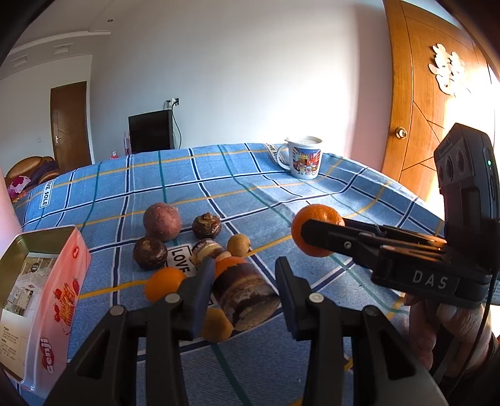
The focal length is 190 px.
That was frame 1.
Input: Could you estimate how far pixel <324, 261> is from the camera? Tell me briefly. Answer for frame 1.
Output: Close to 19.9 cm.
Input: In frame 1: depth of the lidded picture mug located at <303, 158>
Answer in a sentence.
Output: It's roughly 42.8 cm from the lens.
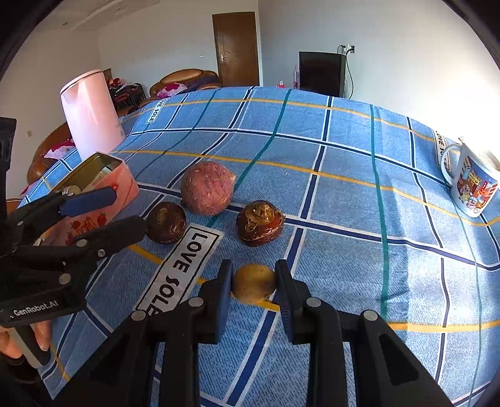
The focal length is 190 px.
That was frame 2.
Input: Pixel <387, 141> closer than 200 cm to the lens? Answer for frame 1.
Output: Yes
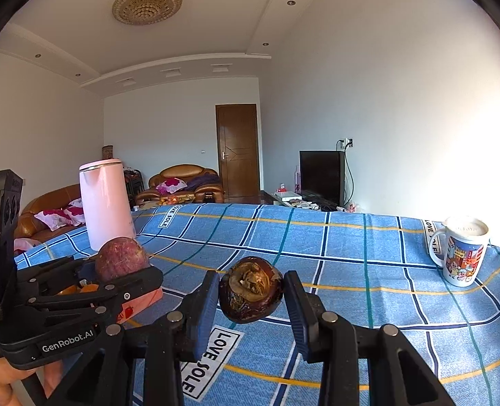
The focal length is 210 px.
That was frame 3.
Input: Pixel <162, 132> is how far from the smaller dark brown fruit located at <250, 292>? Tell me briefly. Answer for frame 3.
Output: Approximately 455.1 cm.
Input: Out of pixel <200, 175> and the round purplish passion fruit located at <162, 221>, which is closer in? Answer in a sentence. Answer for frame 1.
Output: The round purplish passion fruit located at <162, 221> is closer.
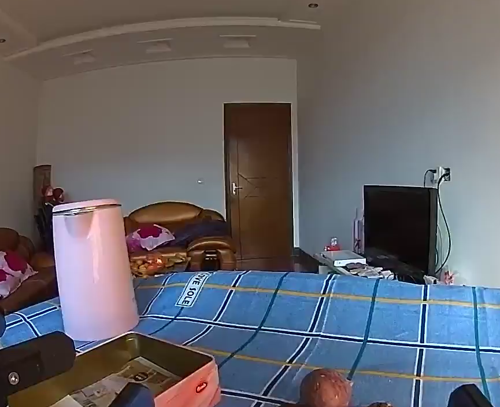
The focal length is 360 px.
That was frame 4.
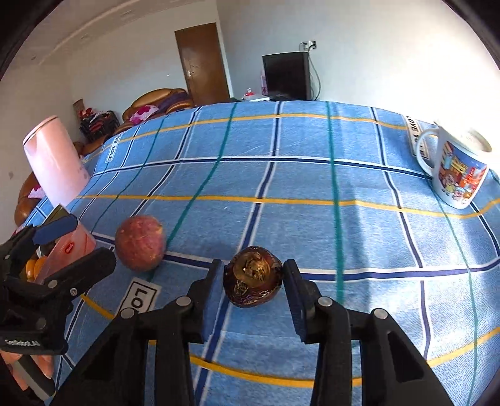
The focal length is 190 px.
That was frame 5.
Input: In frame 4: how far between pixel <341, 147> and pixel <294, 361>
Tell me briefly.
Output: approx 292.5 cm
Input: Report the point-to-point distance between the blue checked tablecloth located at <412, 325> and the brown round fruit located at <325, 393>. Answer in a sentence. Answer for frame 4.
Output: My estimate is 22.6 cm.
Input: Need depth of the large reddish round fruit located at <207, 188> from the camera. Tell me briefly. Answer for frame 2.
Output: Around 15.0 cm.
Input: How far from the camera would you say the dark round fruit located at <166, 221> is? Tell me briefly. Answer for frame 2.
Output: 14.9 cm or so.
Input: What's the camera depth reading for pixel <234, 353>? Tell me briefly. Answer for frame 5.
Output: About 10.0 cm from the camera.
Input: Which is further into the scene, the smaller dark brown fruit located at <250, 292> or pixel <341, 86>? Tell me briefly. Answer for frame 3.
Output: Looks like pixel <341, 86>.
